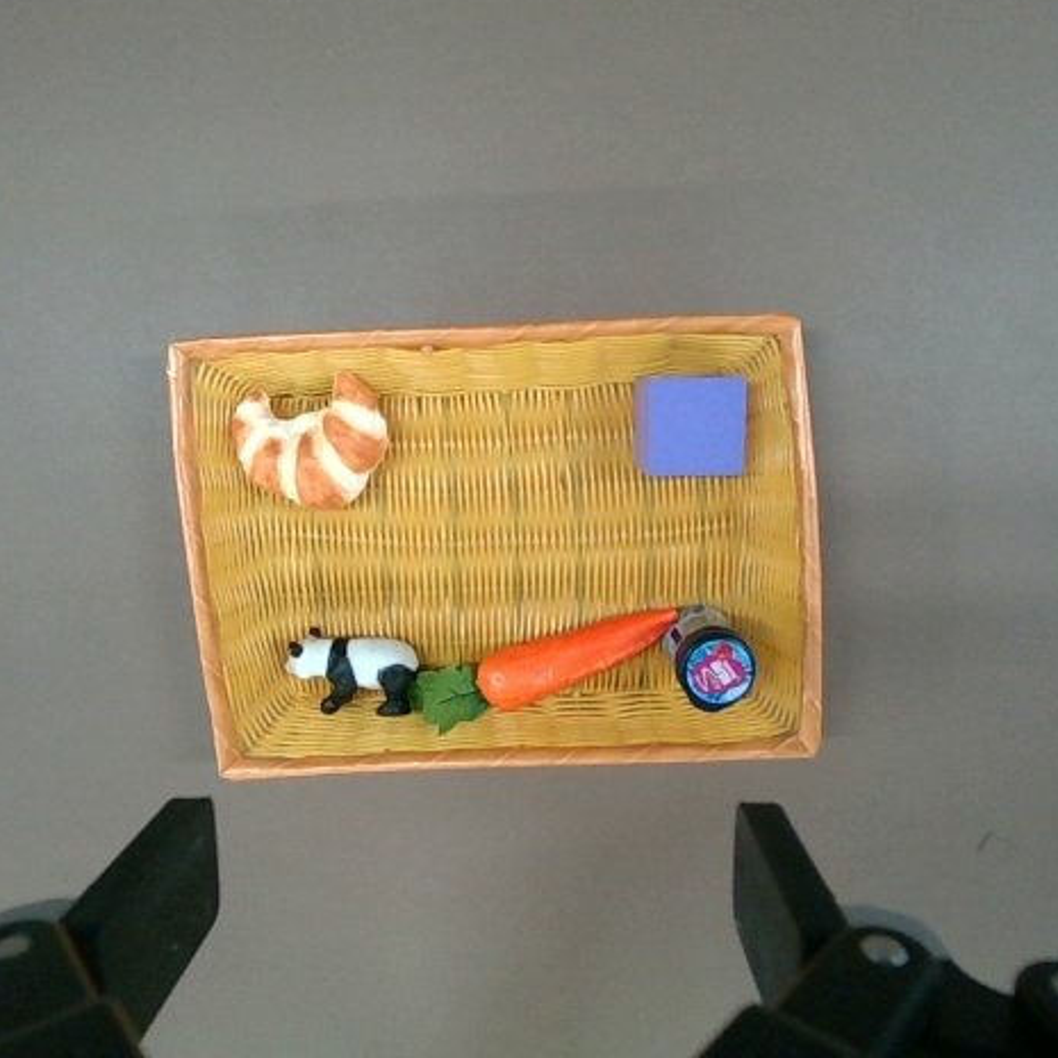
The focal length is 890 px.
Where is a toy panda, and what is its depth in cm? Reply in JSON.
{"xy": [353, 660], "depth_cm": 59.4}
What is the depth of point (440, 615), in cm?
61.9
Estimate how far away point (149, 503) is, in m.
0.62
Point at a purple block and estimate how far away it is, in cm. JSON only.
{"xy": [688, 415], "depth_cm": 54.1}
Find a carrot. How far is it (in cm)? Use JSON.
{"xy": [526, 672], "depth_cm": 59.0}
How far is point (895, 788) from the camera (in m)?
0.64
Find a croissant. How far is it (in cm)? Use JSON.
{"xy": [319, 456], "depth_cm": 56.1}
